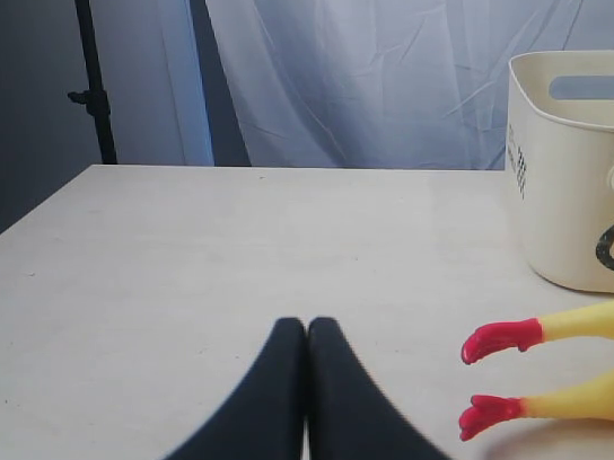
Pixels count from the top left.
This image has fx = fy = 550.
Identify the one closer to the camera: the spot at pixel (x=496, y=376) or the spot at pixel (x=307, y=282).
The spot at pixel (x=496, y=376) is the nearer one.
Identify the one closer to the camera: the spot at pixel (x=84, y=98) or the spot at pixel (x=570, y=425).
The spot at pixel (x=570, y=425) is the nearer one.
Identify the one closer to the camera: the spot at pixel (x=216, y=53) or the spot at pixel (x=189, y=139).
The spot at pixel (x=216, y=53) is the nearer one.
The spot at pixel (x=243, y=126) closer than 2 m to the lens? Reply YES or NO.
YES
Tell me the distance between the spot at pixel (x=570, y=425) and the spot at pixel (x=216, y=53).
About 0.840 m apart.
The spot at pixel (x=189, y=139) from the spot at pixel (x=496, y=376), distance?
I get 0.912 m.
